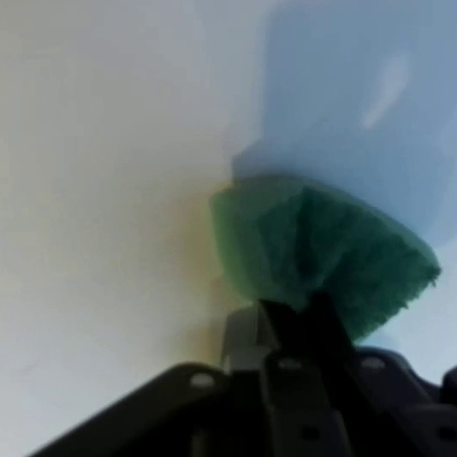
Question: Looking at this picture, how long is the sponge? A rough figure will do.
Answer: 2 inches

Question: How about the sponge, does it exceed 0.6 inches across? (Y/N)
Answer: Y

